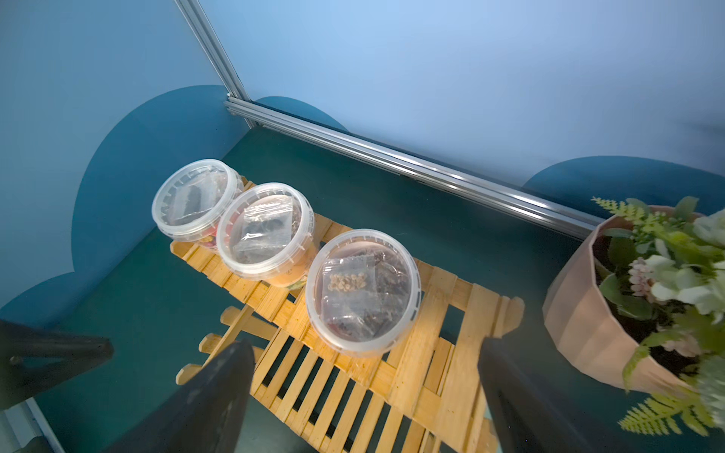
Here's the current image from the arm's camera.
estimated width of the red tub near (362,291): 6.7 centimetres
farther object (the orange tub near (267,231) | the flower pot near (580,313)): the flower pot
